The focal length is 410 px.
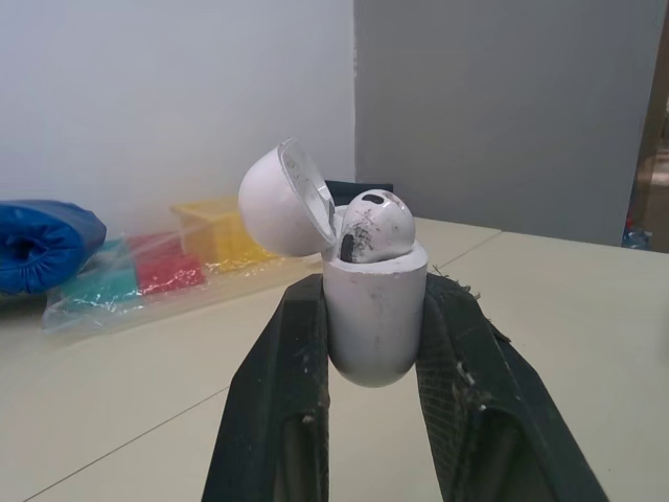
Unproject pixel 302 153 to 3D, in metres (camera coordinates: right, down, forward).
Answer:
(-0.007, -0.020, 0.083)

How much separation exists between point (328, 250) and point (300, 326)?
0.051 ft

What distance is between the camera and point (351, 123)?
94.6 cm

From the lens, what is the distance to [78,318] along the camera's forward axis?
0.40m

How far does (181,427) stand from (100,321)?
199mm

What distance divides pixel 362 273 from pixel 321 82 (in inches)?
34.63

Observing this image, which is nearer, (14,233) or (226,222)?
(14,233)

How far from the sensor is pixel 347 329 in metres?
0.08

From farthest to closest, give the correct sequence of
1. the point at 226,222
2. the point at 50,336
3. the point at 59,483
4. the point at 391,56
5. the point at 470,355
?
1. the point at 391,56
2. the point at 226,222
3. the point at 50,336
4. the point at 59,483
5. the point at 470,355

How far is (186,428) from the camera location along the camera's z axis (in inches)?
10.07

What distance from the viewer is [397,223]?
7.5 centimetres

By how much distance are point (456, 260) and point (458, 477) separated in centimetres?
51.8

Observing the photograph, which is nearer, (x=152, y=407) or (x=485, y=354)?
(x=485, y=354)

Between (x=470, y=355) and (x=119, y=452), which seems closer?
(x=470, y=355)

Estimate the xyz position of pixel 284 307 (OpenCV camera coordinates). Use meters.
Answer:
(-0.009, 0.010, 0.076)

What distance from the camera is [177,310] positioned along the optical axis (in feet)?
1.42

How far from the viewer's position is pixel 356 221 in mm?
74

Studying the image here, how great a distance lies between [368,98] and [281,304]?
0.88m

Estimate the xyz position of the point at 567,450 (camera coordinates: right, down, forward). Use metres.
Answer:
(0.032, 0.027, 0.055)

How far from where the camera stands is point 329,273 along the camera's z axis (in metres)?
0.08

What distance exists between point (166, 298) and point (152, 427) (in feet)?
0.69

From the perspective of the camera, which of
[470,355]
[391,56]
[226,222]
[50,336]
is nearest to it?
[470,355]

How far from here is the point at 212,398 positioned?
0.28 metres
